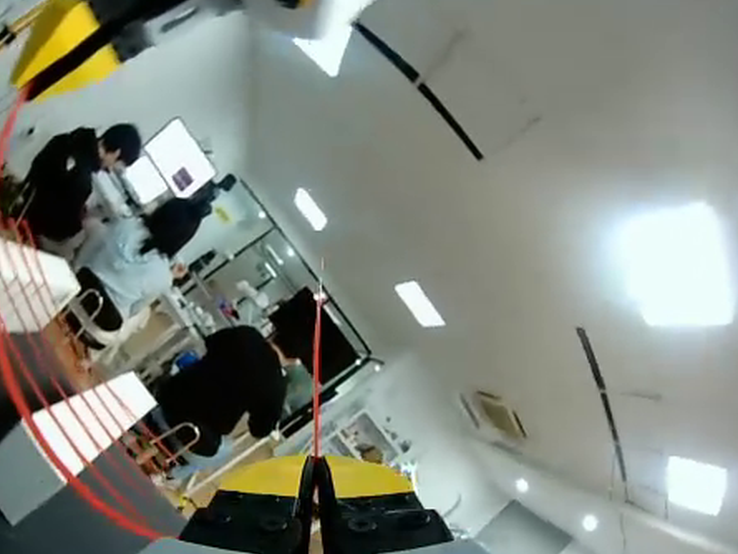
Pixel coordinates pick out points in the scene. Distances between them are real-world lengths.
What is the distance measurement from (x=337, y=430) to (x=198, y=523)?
479.8 centimetres

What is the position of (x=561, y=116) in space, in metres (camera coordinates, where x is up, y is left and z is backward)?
(0.765, -0.939, -1.362)

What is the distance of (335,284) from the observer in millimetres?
6125

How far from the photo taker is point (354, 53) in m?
2.155

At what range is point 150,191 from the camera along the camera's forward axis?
7.151ft

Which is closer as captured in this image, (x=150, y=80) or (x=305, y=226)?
(x=150, y=80)

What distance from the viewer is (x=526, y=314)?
250.6cm

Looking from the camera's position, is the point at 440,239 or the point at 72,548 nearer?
the point at 72,548

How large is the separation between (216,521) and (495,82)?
6.379 feet

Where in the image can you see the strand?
[315,382]

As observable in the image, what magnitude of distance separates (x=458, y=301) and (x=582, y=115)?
2239mm

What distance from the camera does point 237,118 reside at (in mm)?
4181

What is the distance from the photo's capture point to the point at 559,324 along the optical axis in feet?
7.329

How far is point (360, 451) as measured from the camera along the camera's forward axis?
444.1 cm

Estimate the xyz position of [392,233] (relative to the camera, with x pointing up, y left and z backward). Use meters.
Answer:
(0.447, -0.241, -3.553)

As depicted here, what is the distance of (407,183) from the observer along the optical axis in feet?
9.208

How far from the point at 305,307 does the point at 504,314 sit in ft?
5.334

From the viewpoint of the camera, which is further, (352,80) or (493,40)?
(352,80)
